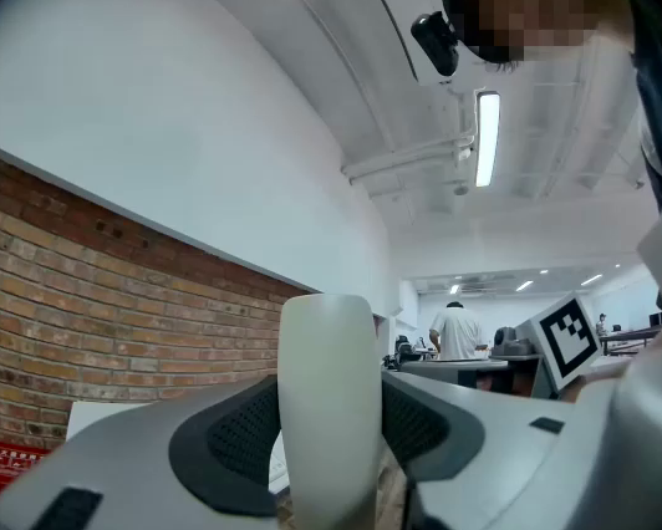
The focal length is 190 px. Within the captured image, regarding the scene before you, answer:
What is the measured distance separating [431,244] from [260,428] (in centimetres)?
344.3

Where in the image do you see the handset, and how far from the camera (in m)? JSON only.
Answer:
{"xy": [327, 413], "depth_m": 0.066}

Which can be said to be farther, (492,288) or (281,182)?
(492,288)

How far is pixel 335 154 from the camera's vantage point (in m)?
1.839

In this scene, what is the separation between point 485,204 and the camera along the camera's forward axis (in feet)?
8.450

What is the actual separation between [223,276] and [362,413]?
3.134ft

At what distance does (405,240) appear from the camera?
325.0cm

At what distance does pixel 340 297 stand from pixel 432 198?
3288 mm

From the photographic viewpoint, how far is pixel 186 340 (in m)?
0.638

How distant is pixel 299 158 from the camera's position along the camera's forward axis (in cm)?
128.4

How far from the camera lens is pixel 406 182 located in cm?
237.2

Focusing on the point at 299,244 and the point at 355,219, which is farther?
the point at 355,219

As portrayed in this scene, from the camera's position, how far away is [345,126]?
176.2 cm

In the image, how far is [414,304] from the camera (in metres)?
6.309

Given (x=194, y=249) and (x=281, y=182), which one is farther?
(x=281, y=182)

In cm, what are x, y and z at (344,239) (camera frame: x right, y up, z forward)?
(12.3, 24.2, 176.4)

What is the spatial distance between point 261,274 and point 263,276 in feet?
0.054

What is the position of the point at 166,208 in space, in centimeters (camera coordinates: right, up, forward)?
(-58.7, 21.8, 53.5)
